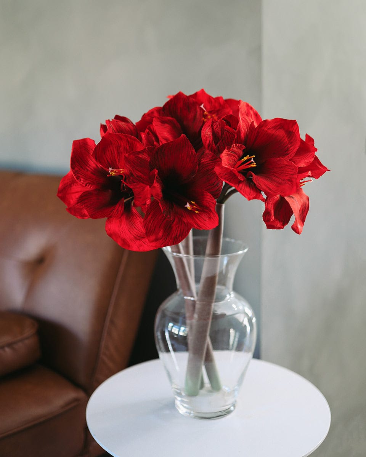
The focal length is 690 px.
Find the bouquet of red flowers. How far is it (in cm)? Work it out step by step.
Position in the image: (190, 185)
Opposite edges: (73, 214), (316, 148)
Size in pixels = √((316 - 73)² + (214 - 148)²) = 252 px
Actual size ≈ 36.0 cm
Depth = focal length × actual size / size in pixels = 690 × 36.0 / 252 = 98.6 cm
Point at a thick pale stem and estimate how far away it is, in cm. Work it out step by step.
Position in the image: (205, 314)
Opposite edges: (196, 393), (217, 203)
Size in pixels = √((217 - 196)² + (393 - 203)²) = 191 px
Actual size ≈ 31.5 cm
Depth = focal length × actual size / size in pixels = 690 × 31.5 / 191 = 113.8 cm
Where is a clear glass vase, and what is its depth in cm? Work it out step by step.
Position in the image: (205, 331)
Opposite edges: (205, 237), (205, 418)
Size in pixels = 418 - 237 = 181 px
Actual size ≈ 30.5 cm
Depth = focal length × actual size / size in pixels = 690 × 30.5 / 181 = 116.3 cm
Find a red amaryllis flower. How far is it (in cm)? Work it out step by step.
Position in the image: (107, 187)
Opposite edges: (87, 139), (133, 249)
Size in pixels = √((133 - 87)² + (249 - 139)²) = 119 px
Actual size ≈ 17.2 cm
Depth = focal length × actual size / size in pixels = 690 × 17.2 / 119 = 99.7 cm
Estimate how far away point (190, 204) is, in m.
0.975
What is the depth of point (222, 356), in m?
1.159
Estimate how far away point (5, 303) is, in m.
1.691
